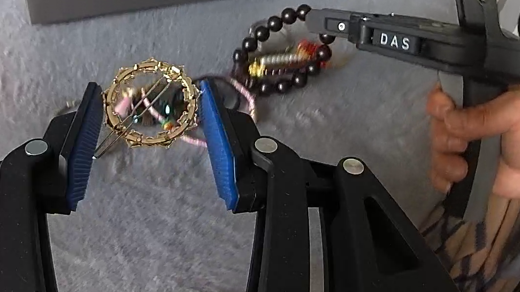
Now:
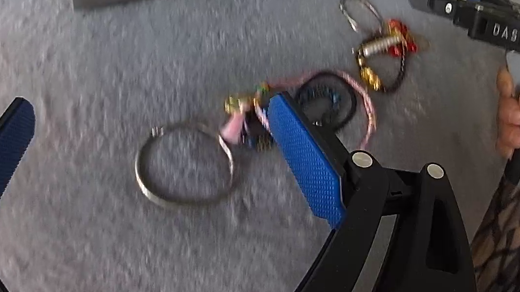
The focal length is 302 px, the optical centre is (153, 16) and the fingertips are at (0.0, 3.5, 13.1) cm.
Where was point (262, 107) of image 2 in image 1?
[150, 95]
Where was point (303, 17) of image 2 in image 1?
[209, 36]
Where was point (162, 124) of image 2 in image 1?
[75, 100]
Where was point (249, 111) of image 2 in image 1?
[135, 96]
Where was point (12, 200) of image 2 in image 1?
out of view
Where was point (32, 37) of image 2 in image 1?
[0, 41]
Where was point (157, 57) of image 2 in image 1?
[81, 58]
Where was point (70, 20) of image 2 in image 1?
[28, 31]
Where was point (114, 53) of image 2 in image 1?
[53, 54]
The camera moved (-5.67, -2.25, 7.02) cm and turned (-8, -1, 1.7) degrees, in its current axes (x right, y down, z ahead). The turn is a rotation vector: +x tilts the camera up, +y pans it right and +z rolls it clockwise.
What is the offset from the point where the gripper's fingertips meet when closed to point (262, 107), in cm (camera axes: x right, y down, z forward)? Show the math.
In image 1: (150, 95)
Lens distortion: too large to triangulate
Depth: about 14.8 cm
Right of the camera: about 5.8 cm
Down from the camera: about 4.8 cm
From the fingertips = (right, down, depth) - fingertips = (5.8, 4.8, 14.8) - (0.0, 3.5, 13.1) = (5.8, 1.3, 1.7) cm
Between the fingers? no
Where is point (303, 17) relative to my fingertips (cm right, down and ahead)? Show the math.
In image 1: (209, 36)
Lens distortion: too large to triangulate
Depth: about 20.9 cm
Right of the camera: about 11.4 cm
Down from the camera: about 0.0 cm
From the fingertips = (right, down, depth) - fingertips = (11.4, 0.0, 20.9) - (0.0, 3.5, 13.1) = (11.4, -3.5, 7.8) cm
Between the fingers? no
